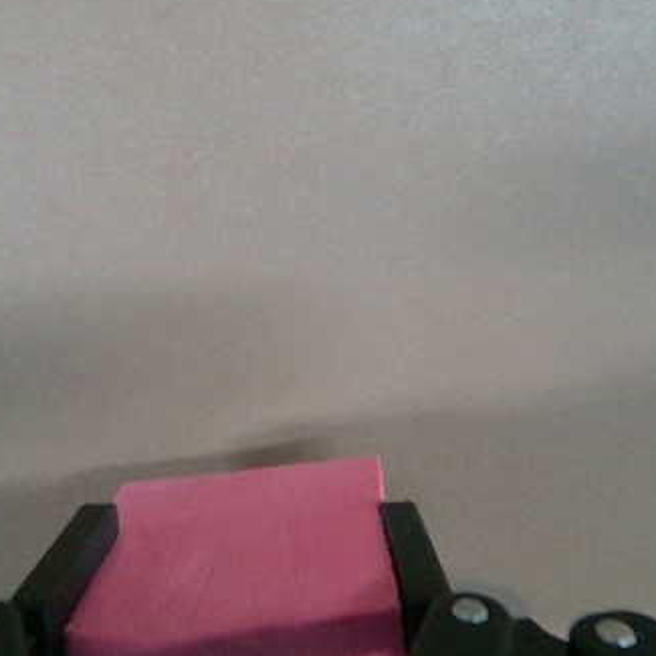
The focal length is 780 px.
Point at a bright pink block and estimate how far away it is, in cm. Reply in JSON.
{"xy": [239, 608], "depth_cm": 12.2}
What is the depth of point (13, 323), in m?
0.211
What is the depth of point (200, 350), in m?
0.212
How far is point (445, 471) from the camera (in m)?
0.217
